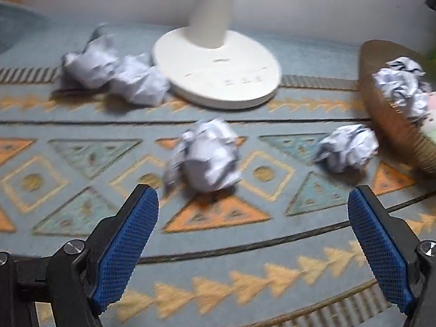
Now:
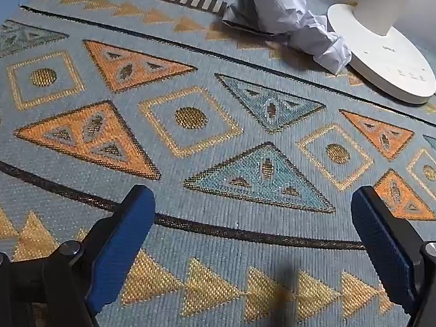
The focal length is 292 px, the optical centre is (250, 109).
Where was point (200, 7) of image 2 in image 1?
[43, 80]
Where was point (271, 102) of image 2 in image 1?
[92, 152]
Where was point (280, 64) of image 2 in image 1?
[103, 114]
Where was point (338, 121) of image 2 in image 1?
[152, 152]
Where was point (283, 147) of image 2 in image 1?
[100, 188]
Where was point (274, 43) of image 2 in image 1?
[100, 96]
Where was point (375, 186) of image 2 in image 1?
[189, 203]
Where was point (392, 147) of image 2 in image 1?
hidden
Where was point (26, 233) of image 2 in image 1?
out of view
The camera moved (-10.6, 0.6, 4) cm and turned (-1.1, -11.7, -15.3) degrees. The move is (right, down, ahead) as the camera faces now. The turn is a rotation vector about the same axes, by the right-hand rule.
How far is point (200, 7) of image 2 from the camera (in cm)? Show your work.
In image 1: (43, 80)
Lens distortion: too large to triangulate
Estimated depth ≈ 25.4 cm
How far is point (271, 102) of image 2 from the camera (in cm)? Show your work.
In image 1: (92, 152)
Lens distortion: too large to triangulate
Estimated depth ≈ 20.3 cm
